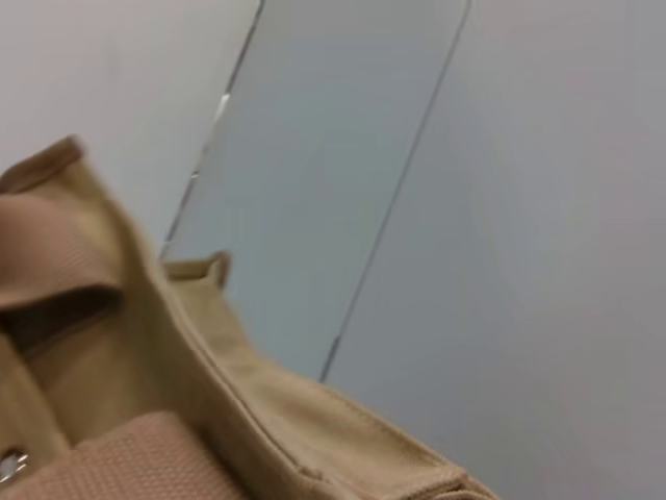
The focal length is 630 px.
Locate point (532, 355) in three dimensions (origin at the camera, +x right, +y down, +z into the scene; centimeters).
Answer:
(16.4, 8.9, 54.1)

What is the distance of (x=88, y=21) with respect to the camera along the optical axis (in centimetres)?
79.4

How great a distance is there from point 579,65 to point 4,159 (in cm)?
66.1

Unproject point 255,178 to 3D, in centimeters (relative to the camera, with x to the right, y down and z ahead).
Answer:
(-11.6, -10.0, 86.1)

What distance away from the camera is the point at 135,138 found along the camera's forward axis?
0.868 m

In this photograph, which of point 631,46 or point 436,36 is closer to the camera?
point 631,46

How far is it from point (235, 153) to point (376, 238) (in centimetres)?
30.0

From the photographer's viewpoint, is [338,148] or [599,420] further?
[338,148]

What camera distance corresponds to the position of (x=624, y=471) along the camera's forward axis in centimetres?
47.5

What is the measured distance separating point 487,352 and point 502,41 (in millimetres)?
310

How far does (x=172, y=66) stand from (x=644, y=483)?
2.435 feet

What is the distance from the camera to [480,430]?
0.559 metres

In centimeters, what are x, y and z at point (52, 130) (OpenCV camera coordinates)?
(-36.2, -15.2, 80.2)

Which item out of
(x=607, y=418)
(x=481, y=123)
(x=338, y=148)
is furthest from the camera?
(x=338, y=148)

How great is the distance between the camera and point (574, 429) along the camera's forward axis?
19.89 inches

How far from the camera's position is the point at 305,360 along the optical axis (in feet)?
2.365

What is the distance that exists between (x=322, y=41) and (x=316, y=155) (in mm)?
163

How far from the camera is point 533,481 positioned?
0.519 meters

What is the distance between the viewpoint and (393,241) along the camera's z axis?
26.63 inches

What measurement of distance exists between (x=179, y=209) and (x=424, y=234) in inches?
17.05

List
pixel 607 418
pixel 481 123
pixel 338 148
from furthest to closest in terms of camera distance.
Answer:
1. pixel 338 148
2. pixel 481 123
3. pixel 607 418

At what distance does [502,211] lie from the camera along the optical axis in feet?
1.929

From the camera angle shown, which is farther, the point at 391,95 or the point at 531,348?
the point at 391,95
